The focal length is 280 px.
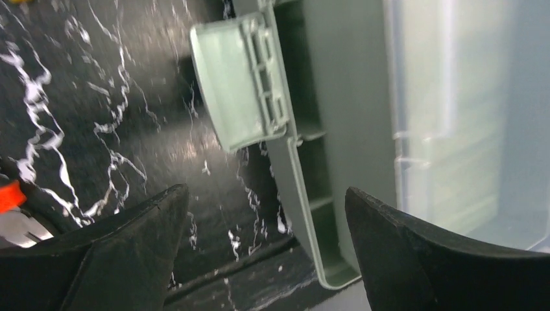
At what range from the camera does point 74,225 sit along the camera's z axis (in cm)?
27.4

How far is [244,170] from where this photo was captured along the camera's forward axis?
12.92 inches

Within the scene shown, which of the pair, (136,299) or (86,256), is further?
(136,299)

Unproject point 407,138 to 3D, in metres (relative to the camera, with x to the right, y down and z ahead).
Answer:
(0.074, -0.011, 0.150)

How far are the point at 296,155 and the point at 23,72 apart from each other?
0.774 ft

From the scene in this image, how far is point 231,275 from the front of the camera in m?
0.359

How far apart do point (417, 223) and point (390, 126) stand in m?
0.075

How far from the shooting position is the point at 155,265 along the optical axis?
0.107 m

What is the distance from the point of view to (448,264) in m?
0.063

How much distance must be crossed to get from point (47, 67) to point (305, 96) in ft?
0.719

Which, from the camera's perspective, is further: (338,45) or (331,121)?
(331,121)

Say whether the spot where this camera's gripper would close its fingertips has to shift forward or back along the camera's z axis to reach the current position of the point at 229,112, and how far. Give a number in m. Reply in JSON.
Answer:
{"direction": "forward", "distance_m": 0.055}

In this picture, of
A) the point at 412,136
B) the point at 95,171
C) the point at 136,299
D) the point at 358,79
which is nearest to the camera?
the point at 136,299

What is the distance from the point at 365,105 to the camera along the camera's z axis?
6.70 inches

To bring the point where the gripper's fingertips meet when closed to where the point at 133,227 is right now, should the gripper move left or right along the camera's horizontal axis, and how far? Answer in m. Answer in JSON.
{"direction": "left", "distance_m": 0.041}

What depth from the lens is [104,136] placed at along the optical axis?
0.866 ft

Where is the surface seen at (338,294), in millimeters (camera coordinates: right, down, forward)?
(111, 219, 447)

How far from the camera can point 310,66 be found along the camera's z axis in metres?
0.209

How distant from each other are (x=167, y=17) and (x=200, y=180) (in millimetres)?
166

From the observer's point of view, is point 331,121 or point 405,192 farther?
point 331,121

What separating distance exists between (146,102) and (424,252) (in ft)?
0.874

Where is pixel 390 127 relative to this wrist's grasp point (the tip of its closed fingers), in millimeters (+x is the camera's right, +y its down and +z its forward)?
(69, -35, 5)

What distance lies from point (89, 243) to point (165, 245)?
1.85 inches

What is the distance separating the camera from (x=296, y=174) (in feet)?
0.718

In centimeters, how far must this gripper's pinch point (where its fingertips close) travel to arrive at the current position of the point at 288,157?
7.8

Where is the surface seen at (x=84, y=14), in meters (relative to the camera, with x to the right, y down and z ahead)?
(-0.157, -0.122, 0.235)

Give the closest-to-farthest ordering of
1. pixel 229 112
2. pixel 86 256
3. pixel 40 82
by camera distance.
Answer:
pixel 86 256
pixel 229 112
pixel 40 82
